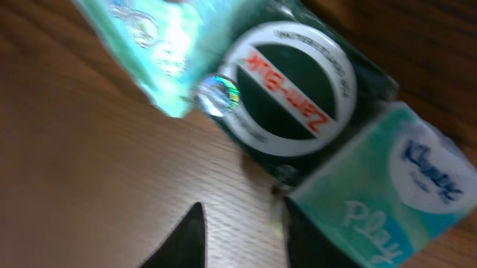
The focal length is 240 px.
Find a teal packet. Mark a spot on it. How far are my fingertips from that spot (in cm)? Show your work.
Where the fingertips would meet: pixel (235, 221), depth ≈ 9.5 cm
Teal packet: pixel (390, 193), depth ≈ 8.9 cm
Forward = object depth − fingertip depth = 8.9 − 9.5 = -0.6 cm
Right of the fingertips ≈ 5.7 cm
Down from the fingertips ≈ -1.2 cm
Distance = √(forward² + right² + down²) = √((-0.6)² + 5.7² + (-1.2)²) = 5.9 cm
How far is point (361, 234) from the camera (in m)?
0.091
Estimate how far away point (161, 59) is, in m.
0.102
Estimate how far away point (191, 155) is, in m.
0.134
